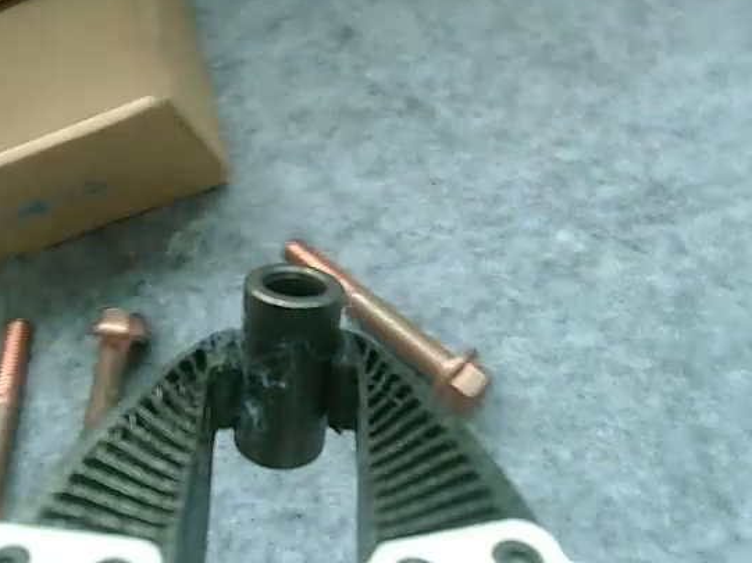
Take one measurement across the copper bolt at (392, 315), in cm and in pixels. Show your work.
True span: about 6.3 cm
Endpoints: (332, 261), (482, 396)
Span in pixels = sqrt((482 - 332)^2 + (396 - 261)^2) = 202 px
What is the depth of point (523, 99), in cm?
20.7
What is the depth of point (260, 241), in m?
0.21
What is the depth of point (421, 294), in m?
0.19
